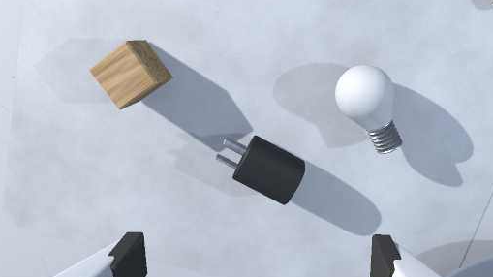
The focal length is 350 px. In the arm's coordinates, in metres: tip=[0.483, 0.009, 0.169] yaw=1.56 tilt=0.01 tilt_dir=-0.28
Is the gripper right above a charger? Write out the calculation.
Charger: at (265, 169)
Spot straight below the gripper: (275, 136)
Error right in the image ≈ -0.005 m
Error up in the image ≈ -0.012 m
Image right, in the arm's axes = (cos(yaw), sin(yaw)) = (cos(1.56), sin(1.56)) = (0.011, 1.000)
Image up, in the arm's axes = (-sin(yaw), cos(yaw)) = (-1.000, 0.011)
Move = error right × image right + error up × image up = -0.005 × (0.011, 1.000) + (-0.012) × (-1.000, 0.011) = (0.012, -0.005) m
New position = tip + move = (0.483, 0.009) + (0.012, -0.005) = (0.495, 0.004) m
Length of the move = √(0.012² + (-0.005)²) = 0.013 m
Lined up (within 0.02 m)? 0.013 < 0.02, so yes
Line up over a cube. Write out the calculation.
Cube: at (131, 73)
Spot straight below the gripper: (275, 136)
Error right in the image ≈ -0.080 m
Error up in the image ≈ 0.045 m
Image right, in the arm's axes = (cos(yaw), sin(yaw)) = (cos(1.56), sin(1.56)) = (0.011, 1.000)
Image up, in the arm's axes = (-sin(yaw), cos(yaw)) = (-1.000, 0.011)
Move = error right × image right + error up × image up = -0.080 × (0.011, 1.000) + 0.045 × (-1.000, 0.011) = (-0.046, -0.080) m
New position = tip + move = (0.483, 0.009) + (-0.046, -0.080) = (0.437, -0.071) m
Length of the move = √((-0.046)² + (-0.080)²) = 0.092 m
Lined up before the move (within 0.02 m)? 0.092 ≥ 0.02, so no
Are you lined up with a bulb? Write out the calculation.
Bulb: at (370, 105)
Spot straight below the gripper: (275, 136)
Error right in the image ≈ 0.054 m
Error up in the image ≈ 0.028 m
Image right, in the arm's axes = (cos(yaw), sin(yaw)) = (cos(1.56), sin(1.56)) = (0.011, 1.000)
Image up, in the arm's axes = (-sin(yaw), cos(yaw)) = (-1.000, 0.011)
Move = error right × image right + error up × image up = 0.054 × (0.011, 1.000) + 0.028 × (-1.000, 0.011) = (-0.027, 0.054) m
New position = tip + move = (0.483, 0.009) + (-0.027, 0.054) = (0.456, 0.063) m
Length of the move = √((-0.027)² + 0.054²) = 0.060 m
Lined up (within 0.02 m)? 0.060 ≥ 0.02, so no
